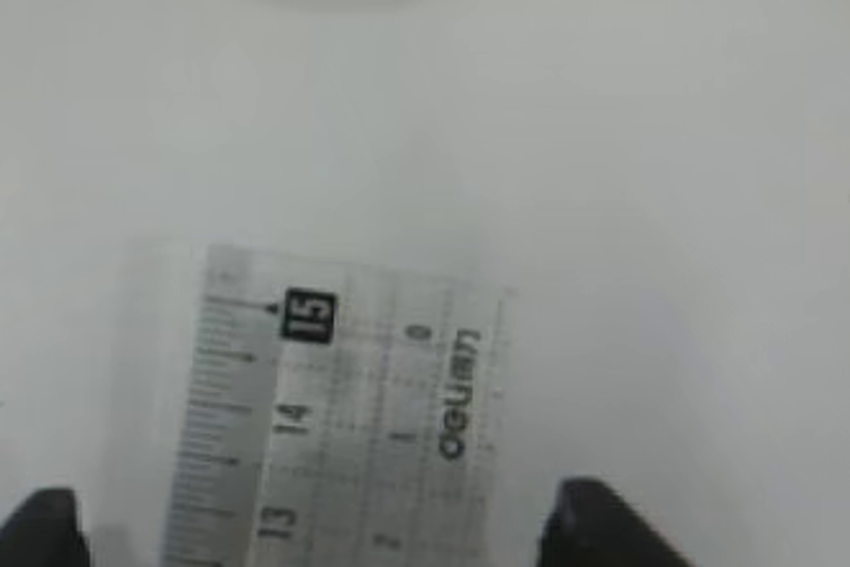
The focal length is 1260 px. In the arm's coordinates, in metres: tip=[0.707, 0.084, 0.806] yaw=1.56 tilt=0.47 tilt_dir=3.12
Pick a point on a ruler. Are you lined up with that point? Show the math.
Ruler: at (327, 565)
Going straight down, the gripper lands at: (304, 506)
Gap right in the picture ~ 0.003 m
Gap up in the picture ~ -0.006 m
Picture right, in the arm's axes = (cos(yaw), sin(yaw)) = (cos(1.56), sin(1.56)) = (0.011, 1.000)
Picture up, in the arm's axes = (-sin(yaw), cos(yaw)) = (-1.000, 0.011)
Move = gap right * picture right + gap up * picture up = 0.003 * (0.011, 1.000) + (-0.006) * (-1.000, 0.011) = (0.006, 0.003) m
Target = tip + move = (0.707, 0.084) + (0.006, 0.003) = (0.713, 0.087) m
Distance to move = sqrt(0.006**2 + 0.003**2) = 0.007 m
Lined up (within 0.02 m)? 0.007 < 0.02, so yes
